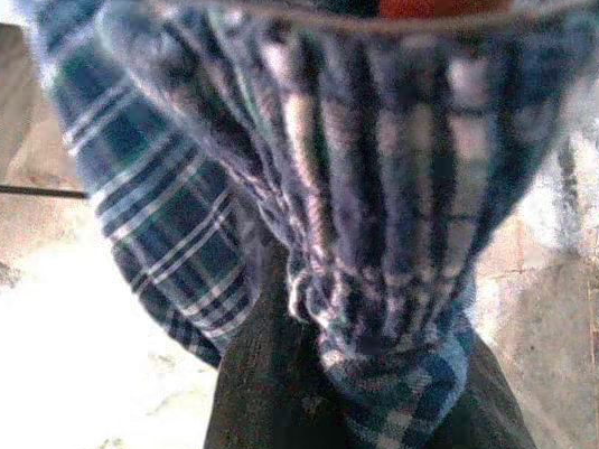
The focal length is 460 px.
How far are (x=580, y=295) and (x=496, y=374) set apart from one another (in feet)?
2.28

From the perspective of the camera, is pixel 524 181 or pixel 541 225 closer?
pixel 524 181

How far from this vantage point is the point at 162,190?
0.375 feet

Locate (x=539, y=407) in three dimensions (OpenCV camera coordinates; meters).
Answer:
(0.357, 0.272, 0.664)

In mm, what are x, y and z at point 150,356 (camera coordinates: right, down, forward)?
(-336, 299, 1040)

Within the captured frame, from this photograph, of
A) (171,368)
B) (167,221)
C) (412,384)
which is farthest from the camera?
(171,368)

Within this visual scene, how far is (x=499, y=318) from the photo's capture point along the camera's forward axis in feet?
2.29

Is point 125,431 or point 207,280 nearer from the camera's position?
point 207,280

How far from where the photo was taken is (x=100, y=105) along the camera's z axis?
0.12 meters

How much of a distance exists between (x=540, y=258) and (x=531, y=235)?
36mm

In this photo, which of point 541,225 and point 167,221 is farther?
point 541,225

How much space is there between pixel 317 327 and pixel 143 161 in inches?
2.86

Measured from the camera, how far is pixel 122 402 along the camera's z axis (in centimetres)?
107.3

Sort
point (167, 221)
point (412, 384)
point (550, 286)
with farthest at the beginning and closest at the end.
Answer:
point (550, 286) > point (167, 221) > point (412, 384)

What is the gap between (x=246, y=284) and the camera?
116mm

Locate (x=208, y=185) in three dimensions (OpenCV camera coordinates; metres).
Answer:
(-0.022, -0.009, 0.111)

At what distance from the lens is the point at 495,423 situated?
0.192ft

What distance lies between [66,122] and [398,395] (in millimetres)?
114

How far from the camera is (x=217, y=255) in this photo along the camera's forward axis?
0.12 metres

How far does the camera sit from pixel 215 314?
119 millimetres

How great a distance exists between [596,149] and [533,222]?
0.13 meters

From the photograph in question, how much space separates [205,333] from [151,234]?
3.0cm

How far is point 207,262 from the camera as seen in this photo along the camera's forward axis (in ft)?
0.38
